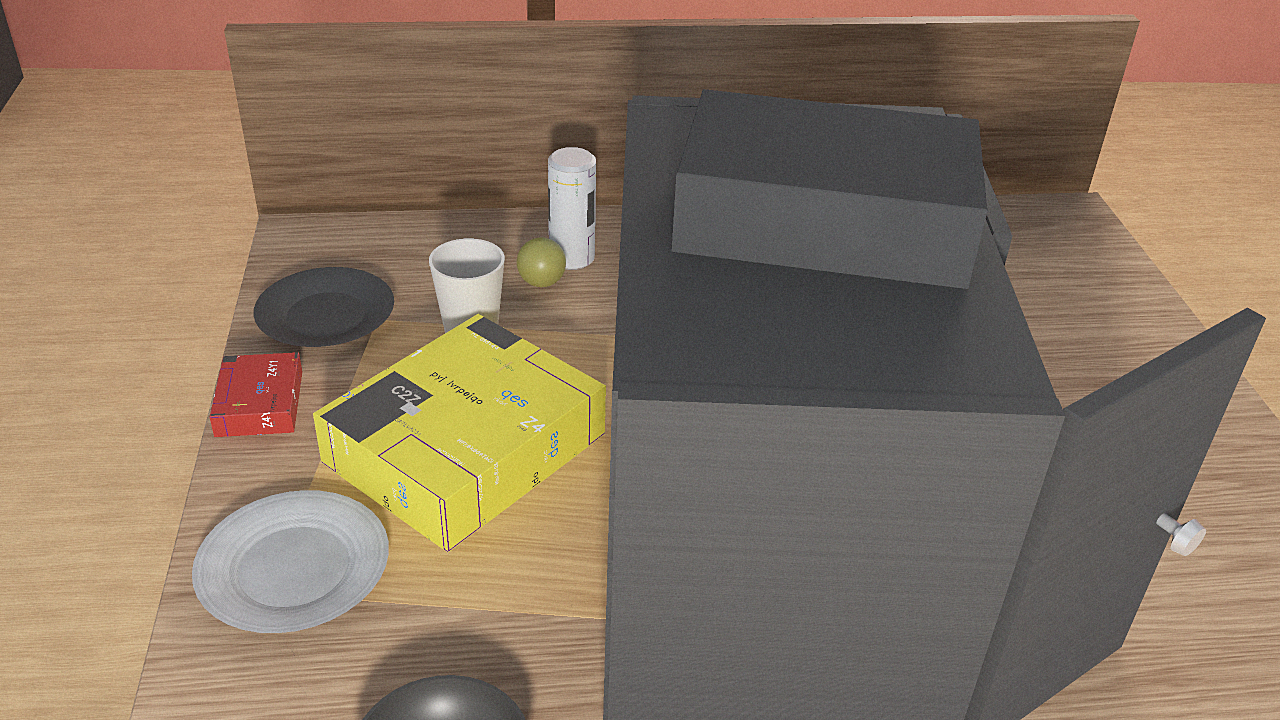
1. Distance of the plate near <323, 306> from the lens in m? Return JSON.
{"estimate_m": 1.31}
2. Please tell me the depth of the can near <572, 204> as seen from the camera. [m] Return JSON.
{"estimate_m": 1.33}
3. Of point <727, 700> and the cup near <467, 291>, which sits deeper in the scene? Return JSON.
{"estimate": "cup near <467, 291>"}
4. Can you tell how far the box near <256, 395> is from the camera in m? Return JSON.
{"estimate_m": 1.16}
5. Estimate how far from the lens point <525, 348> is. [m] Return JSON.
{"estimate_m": 1.17}
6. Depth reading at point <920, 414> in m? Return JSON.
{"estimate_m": 0.69}
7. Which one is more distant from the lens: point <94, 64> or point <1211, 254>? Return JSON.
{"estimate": "point <94, 64>"}
